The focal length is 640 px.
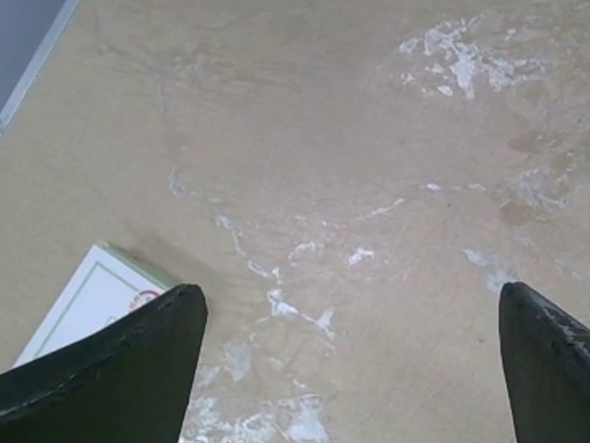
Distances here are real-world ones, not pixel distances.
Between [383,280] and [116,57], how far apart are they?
20.1cm

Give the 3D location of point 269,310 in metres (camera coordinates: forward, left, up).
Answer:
(0.336, 0.012, -0.046)

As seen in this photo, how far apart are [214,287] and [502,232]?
15.3cm

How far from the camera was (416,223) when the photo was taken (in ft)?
1.062

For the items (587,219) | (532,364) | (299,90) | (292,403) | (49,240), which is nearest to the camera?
(532,364)

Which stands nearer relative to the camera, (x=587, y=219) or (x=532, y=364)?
(x=532, y=364)

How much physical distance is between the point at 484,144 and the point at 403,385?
0.426ft

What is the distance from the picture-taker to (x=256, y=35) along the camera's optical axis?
359 mm

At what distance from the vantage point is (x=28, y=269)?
37.2cm

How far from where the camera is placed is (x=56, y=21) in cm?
40.8

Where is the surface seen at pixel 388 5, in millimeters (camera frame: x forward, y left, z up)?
(343, -52, 120)

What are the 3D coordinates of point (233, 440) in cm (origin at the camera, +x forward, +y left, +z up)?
(33.2, 3.0, -11.0)

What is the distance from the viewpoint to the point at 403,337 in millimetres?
318

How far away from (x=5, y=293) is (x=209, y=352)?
12.2 cm

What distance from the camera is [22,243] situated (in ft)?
1.230

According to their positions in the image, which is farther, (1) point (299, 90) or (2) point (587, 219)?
(1) point (299, 90)

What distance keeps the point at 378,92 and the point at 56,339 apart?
0.665ft

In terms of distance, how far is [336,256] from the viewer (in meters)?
0.331

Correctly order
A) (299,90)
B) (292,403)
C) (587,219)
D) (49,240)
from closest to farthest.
(587,219), (292,403), (299,90), (49,240)

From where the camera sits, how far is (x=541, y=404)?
10.7 cm

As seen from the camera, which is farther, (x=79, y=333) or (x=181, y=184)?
(x=181, y=184)

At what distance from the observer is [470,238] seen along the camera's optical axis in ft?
1.037

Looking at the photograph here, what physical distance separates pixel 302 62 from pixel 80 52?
0.132 meters
